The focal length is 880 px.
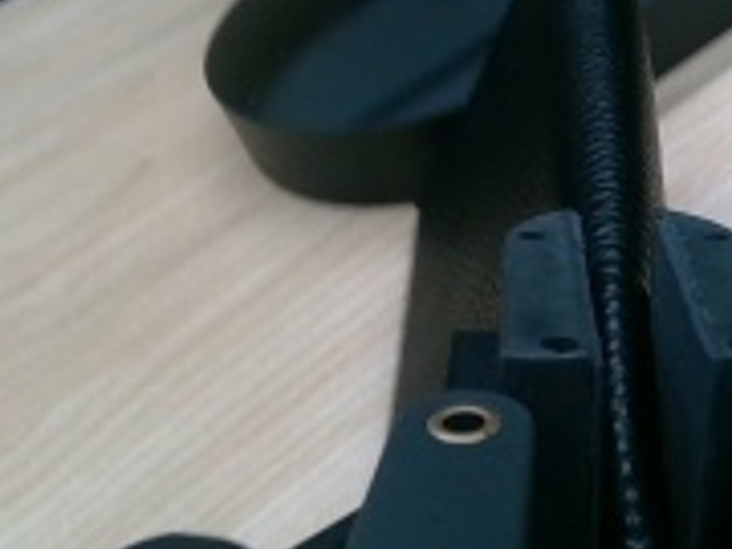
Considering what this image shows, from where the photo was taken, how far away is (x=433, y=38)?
0.335m

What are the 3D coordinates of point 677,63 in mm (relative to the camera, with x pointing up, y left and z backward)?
(67, -99, -265)

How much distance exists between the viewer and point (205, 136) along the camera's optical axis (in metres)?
0.339

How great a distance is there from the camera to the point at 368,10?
366mm

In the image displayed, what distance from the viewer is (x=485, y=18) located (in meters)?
0.331

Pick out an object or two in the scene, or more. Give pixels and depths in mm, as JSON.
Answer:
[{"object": "black case", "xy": [591, 115], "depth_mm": 156}]

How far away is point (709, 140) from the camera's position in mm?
241

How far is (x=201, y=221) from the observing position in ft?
0.993

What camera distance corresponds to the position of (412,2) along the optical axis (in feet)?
1.178

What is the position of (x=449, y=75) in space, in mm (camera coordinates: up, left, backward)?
(72, -30, -313)

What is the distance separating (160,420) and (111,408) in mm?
18

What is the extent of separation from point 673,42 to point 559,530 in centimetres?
21.8

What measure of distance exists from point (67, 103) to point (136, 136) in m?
0.059

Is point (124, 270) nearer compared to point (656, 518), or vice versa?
point (656, 518)

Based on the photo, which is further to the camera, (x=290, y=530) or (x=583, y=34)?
(x=290, y=530)

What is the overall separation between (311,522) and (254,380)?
5.0 cm

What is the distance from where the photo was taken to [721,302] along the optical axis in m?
0.081

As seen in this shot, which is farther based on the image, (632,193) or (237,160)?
(237,160)
